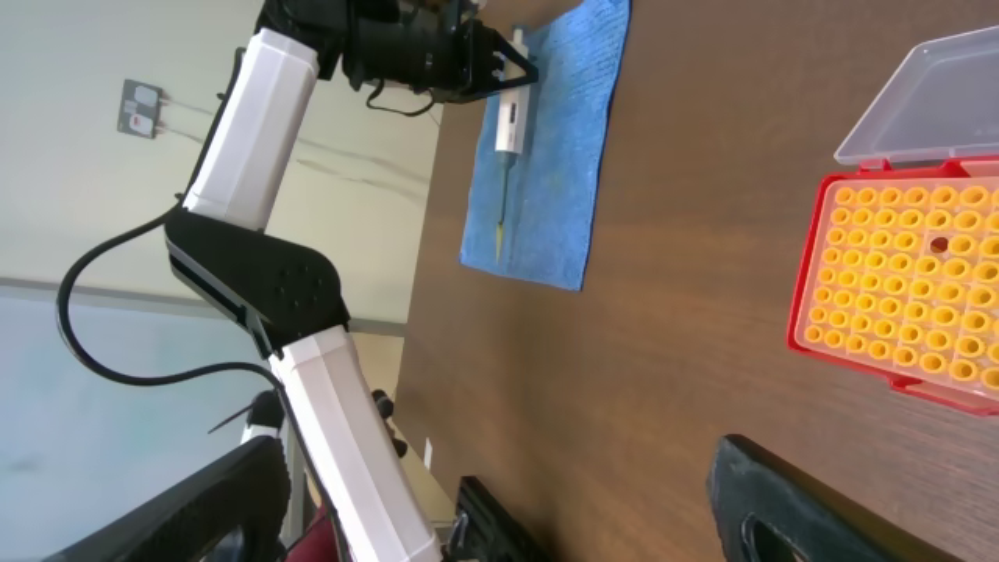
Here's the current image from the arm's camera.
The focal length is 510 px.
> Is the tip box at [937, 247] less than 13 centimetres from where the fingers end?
No.
